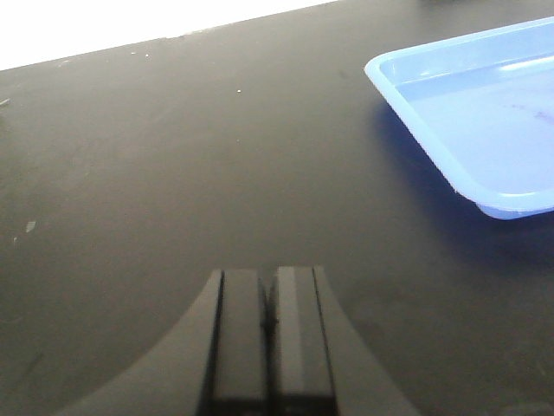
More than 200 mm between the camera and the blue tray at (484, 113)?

yes

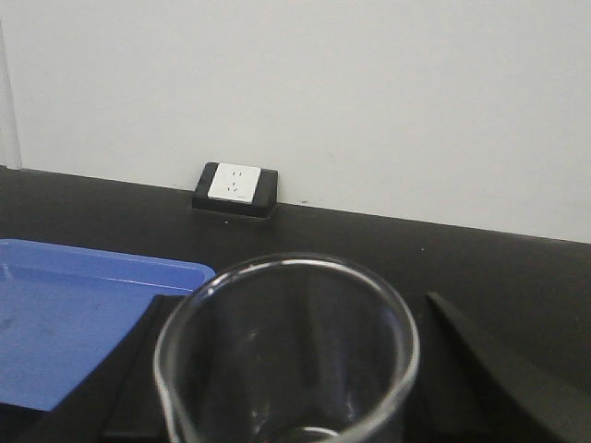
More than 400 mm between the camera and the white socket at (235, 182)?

yes

